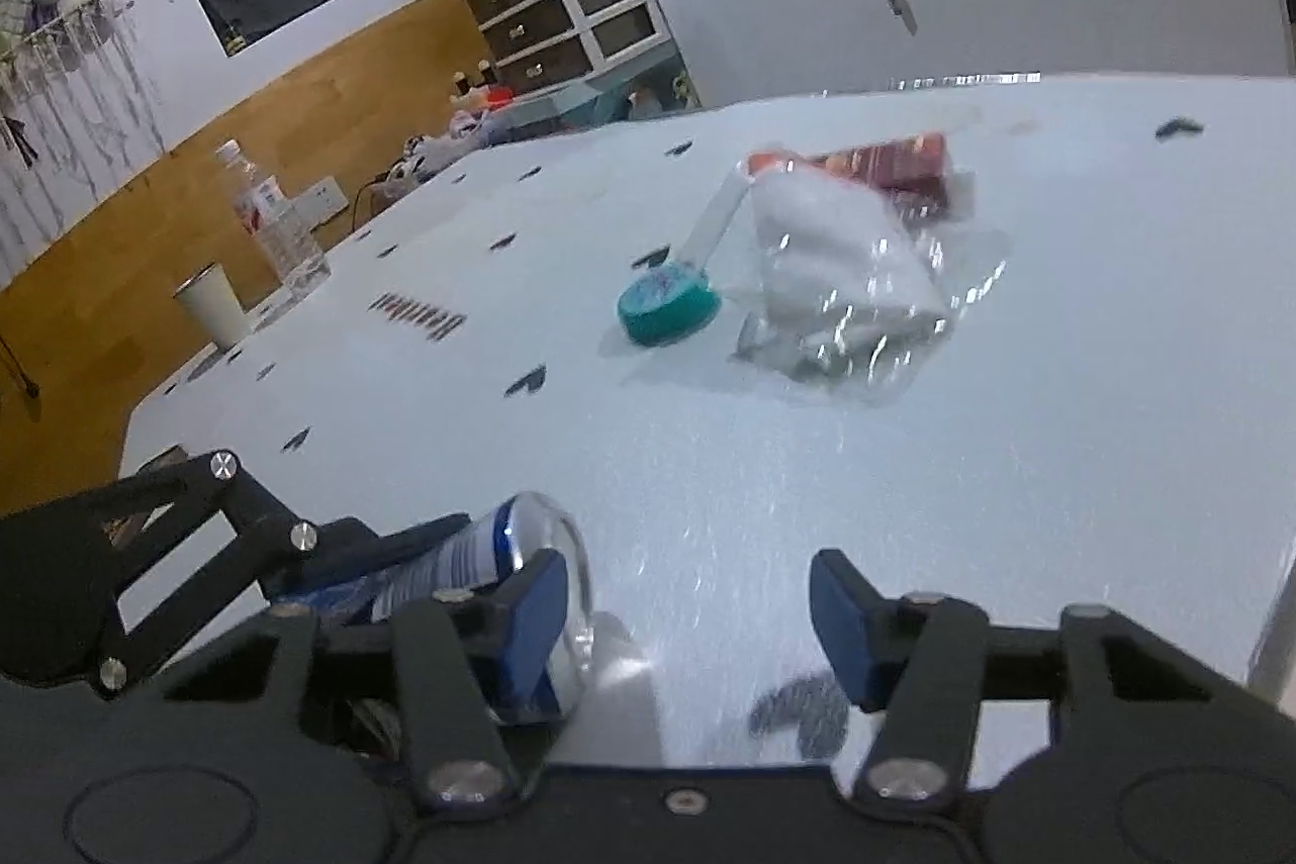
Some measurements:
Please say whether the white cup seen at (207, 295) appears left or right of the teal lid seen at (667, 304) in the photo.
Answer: left
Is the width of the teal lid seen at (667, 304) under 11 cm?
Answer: yes
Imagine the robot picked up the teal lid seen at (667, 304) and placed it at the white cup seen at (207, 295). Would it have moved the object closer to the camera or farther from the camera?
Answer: farther
